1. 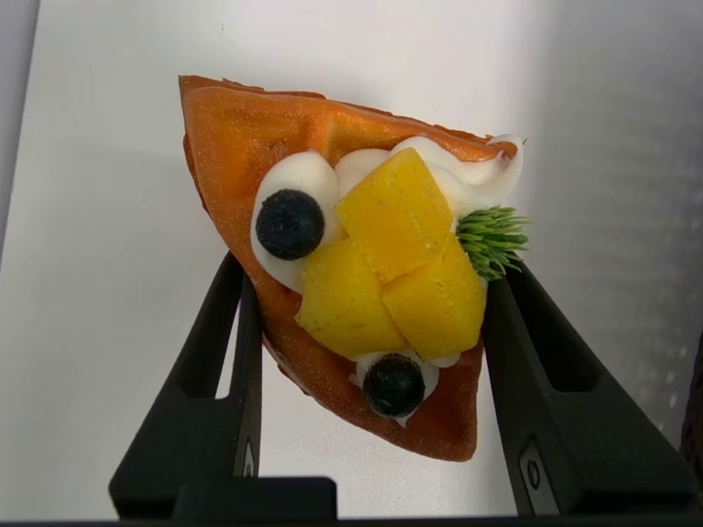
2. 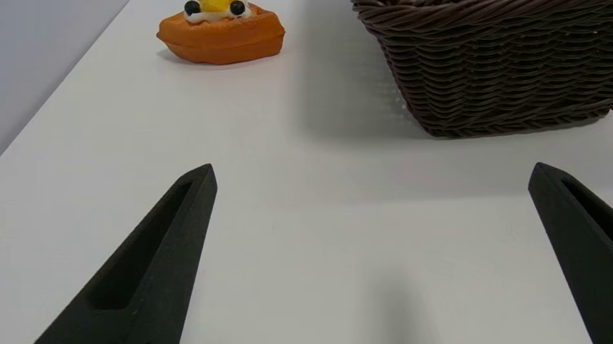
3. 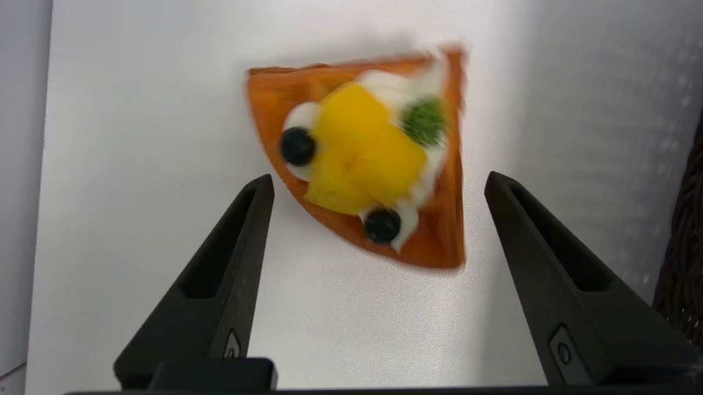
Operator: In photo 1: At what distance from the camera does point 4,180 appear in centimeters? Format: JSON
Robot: {"estimate_cm": 20.7}
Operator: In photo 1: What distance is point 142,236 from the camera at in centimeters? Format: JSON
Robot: {"estimate_cm": 20.8}
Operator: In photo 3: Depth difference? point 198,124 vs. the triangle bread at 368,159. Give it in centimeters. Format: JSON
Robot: {"estimate_cm": 5.5}
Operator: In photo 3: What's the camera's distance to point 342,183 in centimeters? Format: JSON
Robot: {"estimate_cm": 12.3}
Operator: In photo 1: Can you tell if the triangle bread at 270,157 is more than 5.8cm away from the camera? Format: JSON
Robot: {"estimate": true}
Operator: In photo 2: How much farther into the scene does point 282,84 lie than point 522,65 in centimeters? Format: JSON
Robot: {"estimate_cm": 14.1}
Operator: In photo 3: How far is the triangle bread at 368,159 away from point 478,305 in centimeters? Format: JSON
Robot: {"estimate_cm": 10.9}
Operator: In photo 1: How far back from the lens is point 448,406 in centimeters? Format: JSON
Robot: {"estimate_cm": 11.8}
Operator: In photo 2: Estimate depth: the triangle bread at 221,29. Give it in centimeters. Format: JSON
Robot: {"estimate_cm": 36.5}
